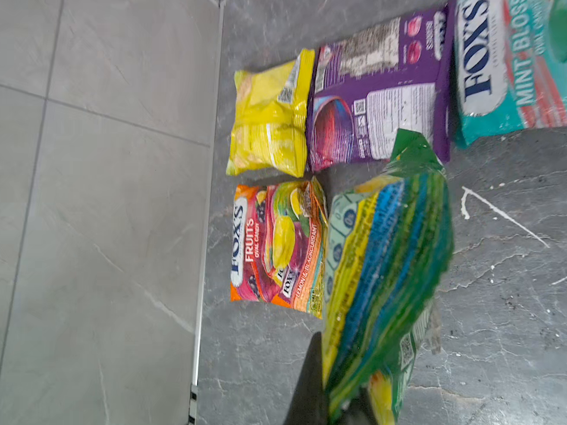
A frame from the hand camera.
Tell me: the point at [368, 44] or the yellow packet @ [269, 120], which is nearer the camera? the point at [368, 44]
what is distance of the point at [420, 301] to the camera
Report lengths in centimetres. 6.7 centimetres
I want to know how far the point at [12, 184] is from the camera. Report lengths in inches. 14.7 inches
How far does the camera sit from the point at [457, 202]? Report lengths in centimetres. 22.1 centimetres
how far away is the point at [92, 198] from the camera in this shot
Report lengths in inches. 16.8 inches
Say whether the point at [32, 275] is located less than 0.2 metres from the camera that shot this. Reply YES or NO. NO
